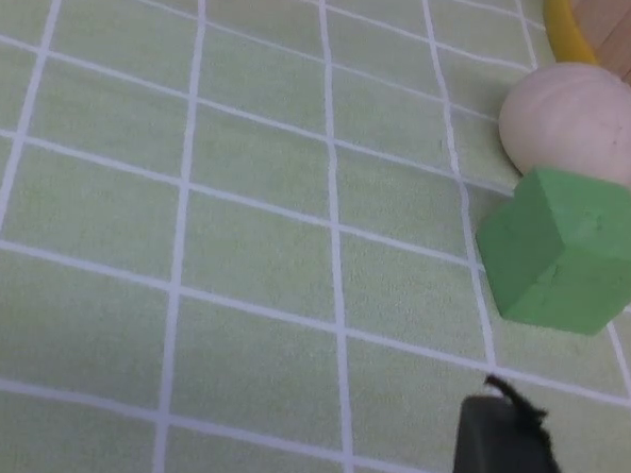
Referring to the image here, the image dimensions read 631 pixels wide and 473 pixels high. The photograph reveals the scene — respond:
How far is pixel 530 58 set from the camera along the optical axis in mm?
407

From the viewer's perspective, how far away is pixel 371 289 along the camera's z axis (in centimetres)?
27.8

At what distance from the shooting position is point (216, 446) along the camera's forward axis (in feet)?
0.73

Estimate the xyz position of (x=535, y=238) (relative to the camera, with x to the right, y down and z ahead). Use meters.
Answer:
(0.064, 0.001, 0.287)

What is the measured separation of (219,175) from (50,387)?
0.299ft

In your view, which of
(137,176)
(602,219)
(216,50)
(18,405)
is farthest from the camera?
(216,50)

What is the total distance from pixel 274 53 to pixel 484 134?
83 mm

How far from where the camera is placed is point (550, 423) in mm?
274

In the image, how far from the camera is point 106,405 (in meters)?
0.22

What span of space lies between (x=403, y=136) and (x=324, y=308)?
9.2cm

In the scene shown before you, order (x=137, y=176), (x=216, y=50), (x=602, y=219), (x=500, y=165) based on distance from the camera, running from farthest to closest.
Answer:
(x=500, y=165)
(x=216, y=50)
(x=602, y=219)
(x=137, y=176)

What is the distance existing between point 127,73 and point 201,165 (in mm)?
40

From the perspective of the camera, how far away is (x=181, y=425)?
221 millimetres

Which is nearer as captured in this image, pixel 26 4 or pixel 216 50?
pixel 26 4

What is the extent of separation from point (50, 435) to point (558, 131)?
0.653ft

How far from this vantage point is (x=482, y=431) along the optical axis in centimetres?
10.4

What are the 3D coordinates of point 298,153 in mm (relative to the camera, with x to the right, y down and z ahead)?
(-5, -26, 304)

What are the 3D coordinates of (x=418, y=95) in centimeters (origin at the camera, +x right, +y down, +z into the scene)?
(3.8, -5.2, 35.5)

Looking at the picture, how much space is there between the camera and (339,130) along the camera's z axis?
1.051 feet

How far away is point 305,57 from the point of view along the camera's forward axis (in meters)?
0.34

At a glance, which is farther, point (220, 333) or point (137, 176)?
point (137, 176)

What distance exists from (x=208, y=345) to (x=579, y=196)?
12.2 cm

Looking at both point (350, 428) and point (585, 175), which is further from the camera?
point (585, 175)
